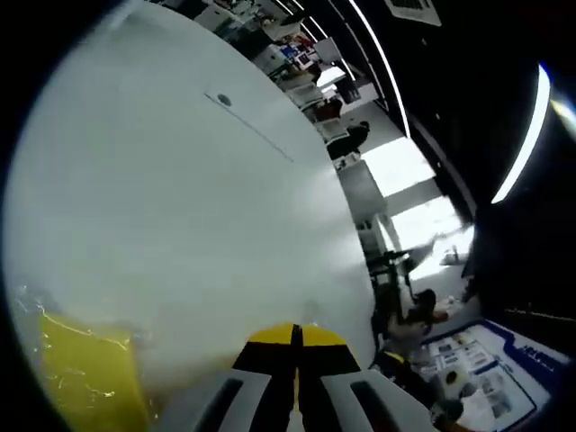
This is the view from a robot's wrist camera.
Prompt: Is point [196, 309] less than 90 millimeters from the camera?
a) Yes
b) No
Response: b

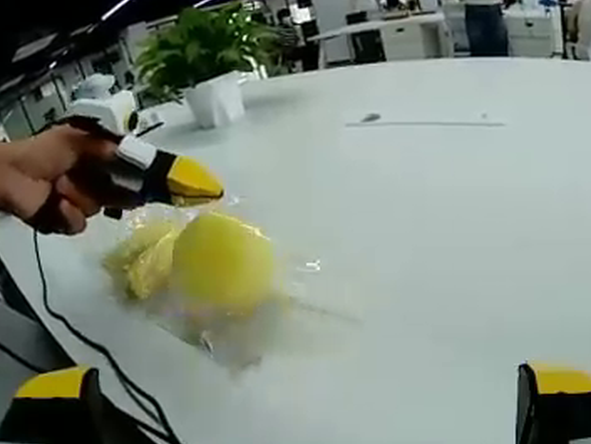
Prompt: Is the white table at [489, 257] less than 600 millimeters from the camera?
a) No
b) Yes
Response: b

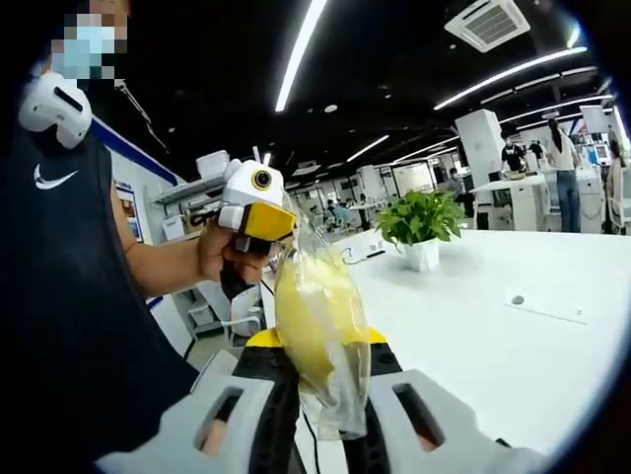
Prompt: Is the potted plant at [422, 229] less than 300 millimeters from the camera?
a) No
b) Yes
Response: a

